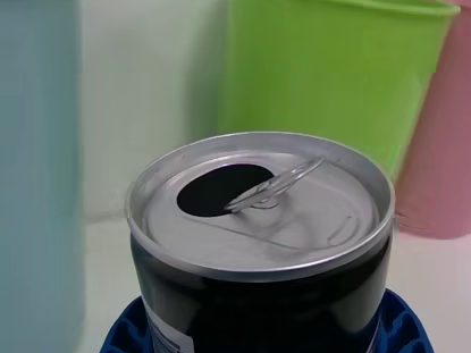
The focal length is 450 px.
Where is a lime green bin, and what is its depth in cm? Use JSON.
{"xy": [362, 66], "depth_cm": 27.0}
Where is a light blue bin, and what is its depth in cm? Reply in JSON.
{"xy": [40, 199], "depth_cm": 20.2}
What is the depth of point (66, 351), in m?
0.262
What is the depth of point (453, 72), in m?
0.372
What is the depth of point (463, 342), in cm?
33.0
